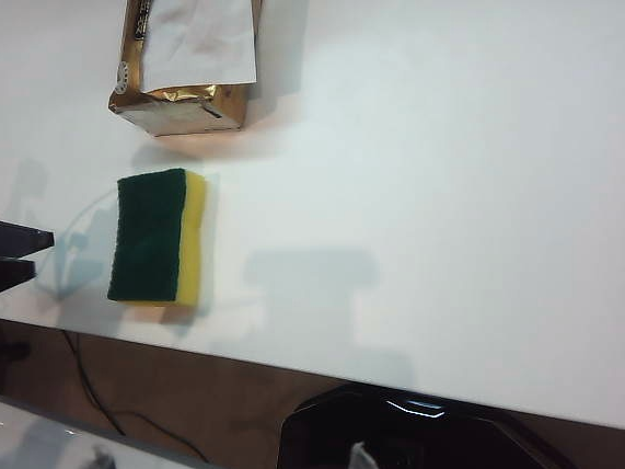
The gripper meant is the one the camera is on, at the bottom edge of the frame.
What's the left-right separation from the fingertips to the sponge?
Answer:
0.092 m to the left
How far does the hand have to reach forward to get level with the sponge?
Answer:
approximately 0.272 m
